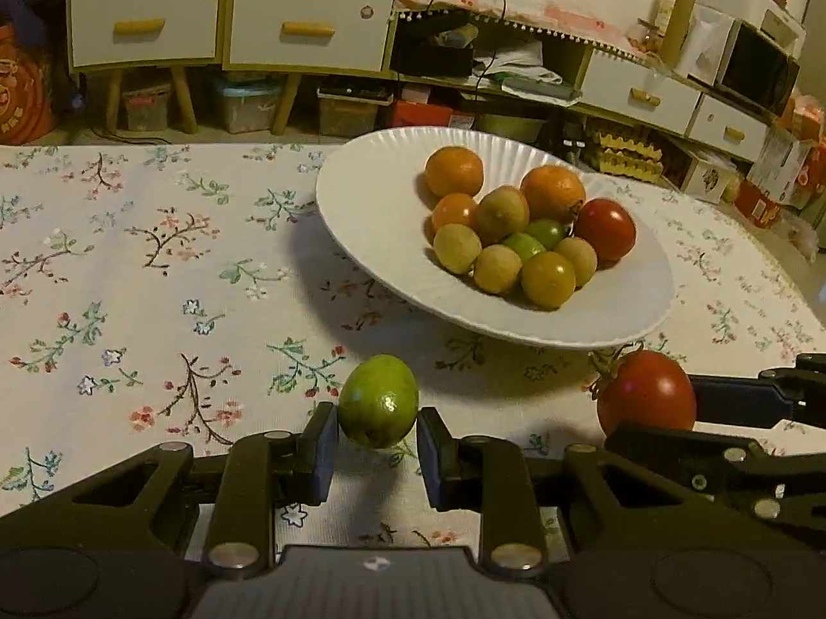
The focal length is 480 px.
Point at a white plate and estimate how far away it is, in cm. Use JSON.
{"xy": [374, 209], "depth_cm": 26.6}
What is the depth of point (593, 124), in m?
1.250
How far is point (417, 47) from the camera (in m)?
1.010
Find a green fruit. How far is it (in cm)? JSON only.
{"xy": [377, 407], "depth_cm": 15.0}
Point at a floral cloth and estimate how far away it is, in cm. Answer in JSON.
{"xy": [74, 308], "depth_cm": 20.3}
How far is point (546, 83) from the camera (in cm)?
108.7
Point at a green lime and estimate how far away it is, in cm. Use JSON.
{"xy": [549, 233], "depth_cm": 26.4}
